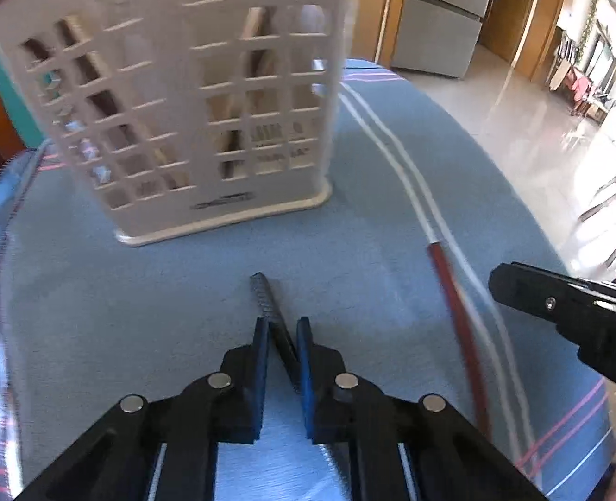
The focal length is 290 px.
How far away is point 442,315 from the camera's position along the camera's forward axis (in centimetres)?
13.9

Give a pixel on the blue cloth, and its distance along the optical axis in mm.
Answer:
(108, 282), 133 mm

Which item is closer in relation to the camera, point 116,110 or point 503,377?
point 116,110

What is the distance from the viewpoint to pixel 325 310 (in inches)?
5.45

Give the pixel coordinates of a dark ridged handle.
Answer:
[270, 314]

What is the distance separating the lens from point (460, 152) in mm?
202

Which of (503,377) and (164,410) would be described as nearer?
(164,410)

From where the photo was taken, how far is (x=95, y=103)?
8.2 centimetres

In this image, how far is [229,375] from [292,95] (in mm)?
116

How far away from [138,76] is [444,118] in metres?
0.245

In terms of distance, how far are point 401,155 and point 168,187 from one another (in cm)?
16.0

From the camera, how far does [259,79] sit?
10.2 cm

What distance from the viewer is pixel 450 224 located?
17.1 centimetres

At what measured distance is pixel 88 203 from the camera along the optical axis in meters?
0.157

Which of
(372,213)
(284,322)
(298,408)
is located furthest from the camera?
(372,213)

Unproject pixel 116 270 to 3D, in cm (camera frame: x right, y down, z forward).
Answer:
(-11.0, 1.1, 13.7)

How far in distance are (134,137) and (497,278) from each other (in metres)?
0.194

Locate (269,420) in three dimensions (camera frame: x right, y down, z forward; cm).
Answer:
(-1.5, 7.4, 10.8)

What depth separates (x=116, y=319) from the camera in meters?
0.123
